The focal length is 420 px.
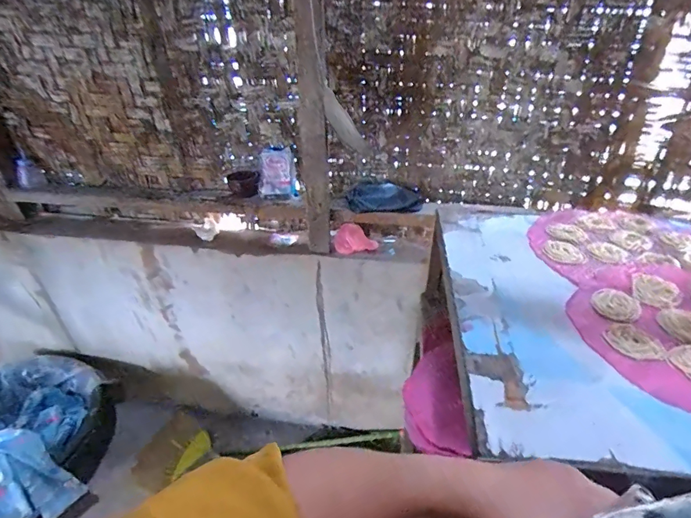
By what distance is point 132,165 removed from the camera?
1.27 metres

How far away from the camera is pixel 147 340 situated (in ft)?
4.88

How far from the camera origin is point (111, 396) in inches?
61.49

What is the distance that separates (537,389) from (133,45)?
1174mm

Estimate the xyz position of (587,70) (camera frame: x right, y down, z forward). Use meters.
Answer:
(0.577, -0.450, 1.010)

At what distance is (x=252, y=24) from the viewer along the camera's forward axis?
3.249 ft

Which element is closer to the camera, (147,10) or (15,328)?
(147,10)

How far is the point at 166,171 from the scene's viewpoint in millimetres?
1272

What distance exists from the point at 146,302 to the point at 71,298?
0.27 meters

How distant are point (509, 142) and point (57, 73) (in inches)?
48.71

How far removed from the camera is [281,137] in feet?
3.80

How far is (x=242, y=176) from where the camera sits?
1264 mm

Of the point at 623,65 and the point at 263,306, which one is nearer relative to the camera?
the point at 623,65

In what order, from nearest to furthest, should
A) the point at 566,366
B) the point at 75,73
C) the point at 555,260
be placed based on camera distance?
1. the point at 566,366
2. the point at 555,260
3. the point at 75,73

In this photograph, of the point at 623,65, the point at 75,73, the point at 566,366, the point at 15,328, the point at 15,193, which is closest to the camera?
the point at 566,366

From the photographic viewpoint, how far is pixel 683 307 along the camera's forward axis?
0.65 m

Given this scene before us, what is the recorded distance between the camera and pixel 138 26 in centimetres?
105.9

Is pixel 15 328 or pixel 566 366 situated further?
pixel 15 328

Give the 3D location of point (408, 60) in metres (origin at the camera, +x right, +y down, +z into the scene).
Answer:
(0.158, -0.496, 1.058)

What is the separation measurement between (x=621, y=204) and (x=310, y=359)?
3.392ft

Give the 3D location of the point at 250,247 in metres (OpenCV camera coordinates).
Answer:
(-0.281, -0.035, 1.256)

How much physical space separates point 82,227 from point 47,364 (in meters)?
0.56

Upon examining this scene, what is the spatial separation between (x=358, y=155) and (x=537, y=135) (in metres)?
0.47
